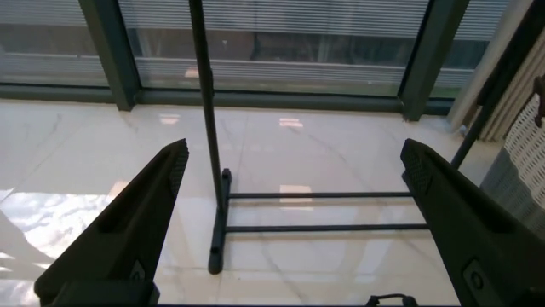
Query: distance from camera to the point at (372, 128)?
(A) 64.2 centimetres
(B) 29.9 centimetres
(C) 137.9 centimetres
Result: C
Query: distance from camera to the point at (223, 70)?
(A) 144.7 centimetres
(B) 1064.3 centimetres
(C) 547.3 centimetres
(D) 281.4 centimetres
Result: A
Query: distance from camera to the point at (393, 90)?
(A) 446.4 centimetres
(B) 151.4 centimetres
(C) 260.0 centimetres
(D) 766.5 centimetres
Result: B
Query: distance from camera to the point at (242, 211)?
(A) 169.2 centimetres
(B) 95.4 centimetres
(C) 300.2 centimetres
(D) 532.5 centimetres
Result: B
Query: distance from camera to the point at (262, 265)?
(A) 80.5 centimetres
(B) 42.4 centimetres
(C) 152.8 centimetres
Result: A
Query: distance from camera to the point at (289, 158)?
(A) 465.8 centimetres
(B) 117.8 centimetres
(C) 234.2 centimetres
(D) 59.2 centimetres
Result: B
